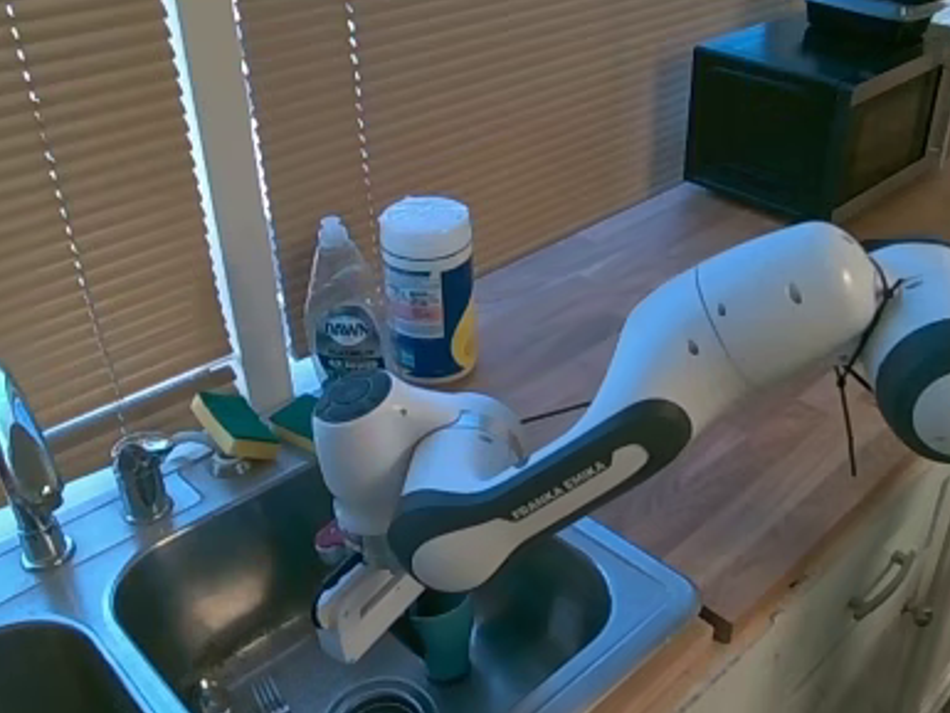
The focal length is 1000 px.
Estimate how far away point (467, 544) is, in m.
0.757
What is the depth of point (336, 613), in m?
0.882
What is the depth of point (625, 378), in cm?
73.5
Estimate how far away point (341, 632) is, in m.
0.892
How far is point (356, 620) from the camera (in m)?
0.905
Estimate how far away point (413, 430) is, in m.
0.839
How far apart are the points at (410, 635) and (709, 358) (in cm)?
46.5
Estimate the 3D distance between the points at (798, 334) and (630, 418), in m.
0.133
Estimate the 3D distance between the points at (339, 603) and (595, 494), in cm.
28.2
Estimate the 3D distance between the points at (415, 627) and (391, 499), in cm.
20.6
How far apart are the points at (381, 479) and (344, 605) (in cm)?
13.1
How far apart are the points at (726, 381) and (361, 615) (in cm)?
41.2
